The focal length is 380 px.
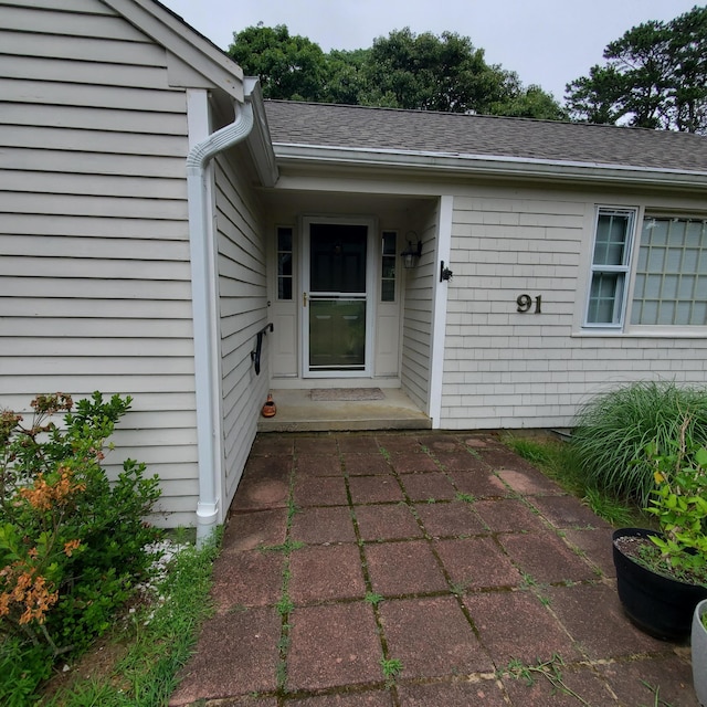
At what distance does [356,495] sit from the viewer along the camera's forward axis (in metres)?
2.59

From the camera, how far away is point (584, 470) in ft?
9.57

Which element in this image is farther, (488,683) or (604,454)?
(604,454)

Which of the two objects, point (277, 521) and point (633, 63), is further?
point (633, 63)

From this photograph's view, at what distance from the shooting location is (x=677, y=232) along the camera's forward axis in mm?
3865

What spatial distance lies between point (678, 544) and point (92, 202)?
2.97 meters

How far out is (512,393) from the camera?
383 cm

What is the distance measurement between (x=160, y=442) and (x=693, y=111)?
2317 centimetres

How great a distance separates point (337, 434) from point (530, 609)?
223cm

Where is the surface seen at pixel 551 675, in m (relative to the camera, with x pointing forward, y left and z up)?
(1.37, -0.71, -1.15)

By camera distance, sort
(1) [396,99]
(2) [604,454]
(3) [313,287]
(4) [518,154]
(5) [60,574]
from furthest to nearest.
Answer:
(1) [396,99], (3) [313,287], (4) [518,154], (2) [604,454], (5) [60,574]

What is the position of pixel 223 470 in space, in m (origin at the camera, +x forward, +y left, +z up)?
(2.22, 0.75, -0.67)

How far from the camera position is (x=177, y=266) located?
6.47 feet

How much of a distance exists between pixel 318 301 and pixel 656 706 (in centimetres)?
408

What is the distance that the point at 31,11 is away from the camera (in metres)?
1.75

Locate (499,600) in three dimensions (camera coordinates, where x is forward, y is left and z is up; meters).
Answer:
(1.71, -0.65, -1.10)

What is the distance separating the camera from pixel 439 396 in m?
3.74

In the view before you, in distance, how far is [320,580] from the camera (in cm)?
181

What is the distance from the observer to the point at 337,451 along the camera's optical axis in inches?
130

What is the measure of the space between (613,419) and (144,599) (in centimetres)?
334

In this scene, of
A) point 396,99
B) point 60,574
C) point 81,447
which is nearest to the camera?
point 60,574

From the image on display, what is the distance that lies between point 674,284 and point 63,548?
526cm

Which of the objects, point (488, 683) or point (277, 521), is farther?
point (277, 521)
